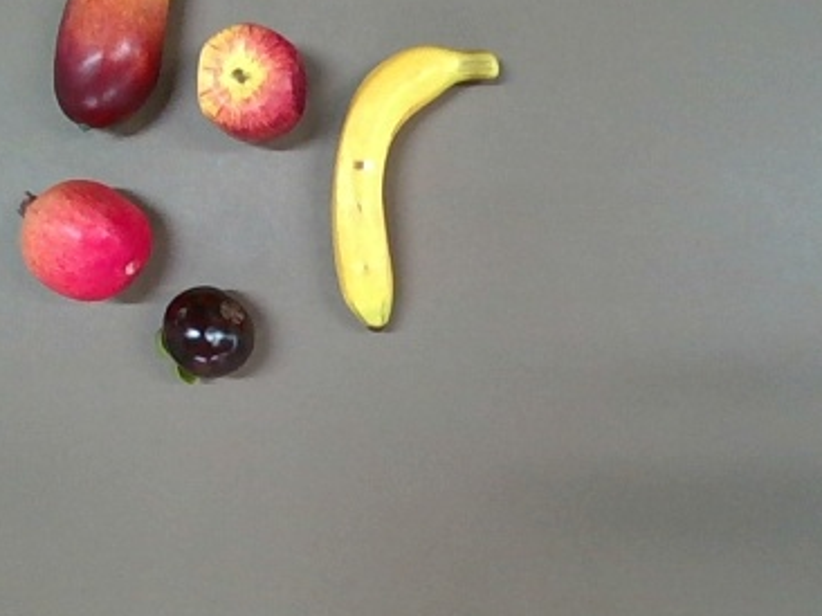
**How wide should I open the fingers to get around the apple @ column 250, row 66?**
0.065 meters

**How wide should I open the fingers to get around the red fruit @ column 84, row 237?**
0.079 meters

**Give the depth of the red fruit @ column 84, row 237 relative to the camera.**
0.538 meters

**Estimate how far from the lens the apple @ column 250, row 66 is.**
0.524 meters

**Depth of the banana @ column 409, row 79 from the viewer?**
0.546 meters

